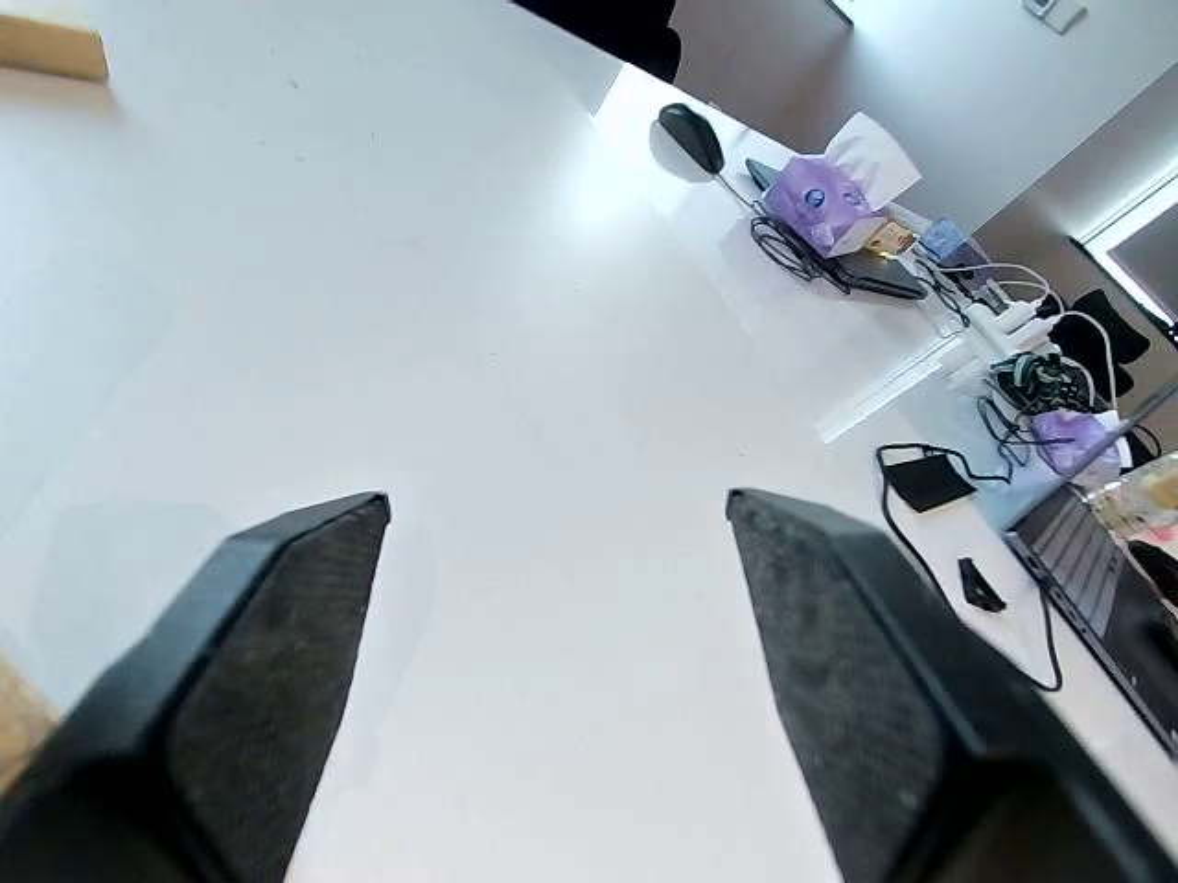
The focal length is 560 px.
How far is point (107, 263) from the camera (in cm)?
20.1
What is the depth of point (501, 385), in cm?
27.5
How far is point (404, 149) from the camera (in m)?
0.340
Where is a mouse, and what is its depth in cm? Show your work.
Position in the image: (692, 133)
Endpoints: (666, 106), (724, 165)
Size in the image = √((724 − 666)² + (165 − 106)²) = 83 px
Real size ≈ 9.5 cm
Distance = focal length × real size / size in the image = 560 × 9.5 / 83 = 64.1 cm
